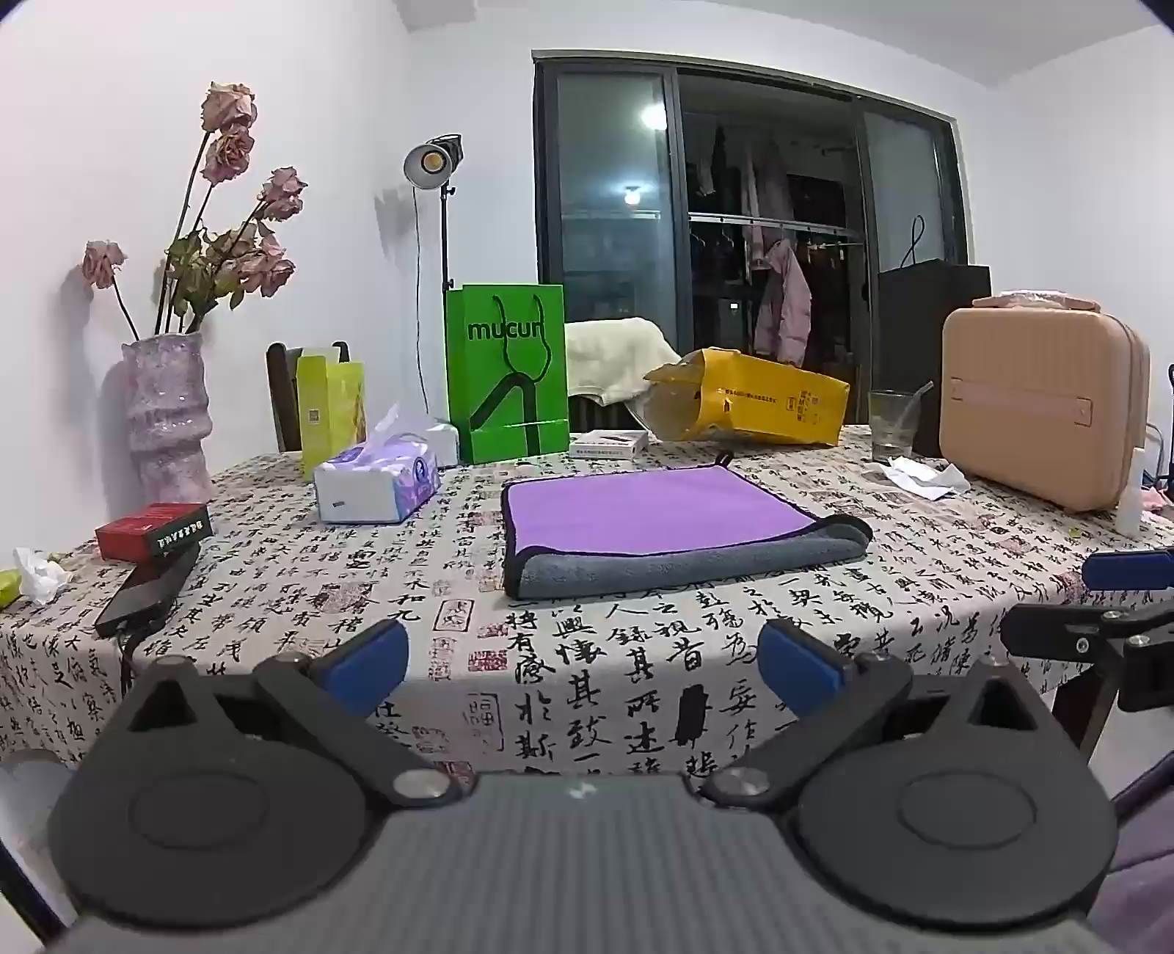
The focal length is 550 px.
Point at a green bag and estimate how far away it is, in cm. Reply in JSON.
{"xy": [503, 332], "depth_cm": 78.2}
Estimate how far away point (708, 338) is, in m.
3.53
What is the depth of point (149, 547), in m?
0.40
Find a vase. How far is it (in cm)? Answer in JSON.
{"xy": [169, 419], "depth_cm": 54.8}
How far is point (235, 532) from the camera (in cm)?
50.3
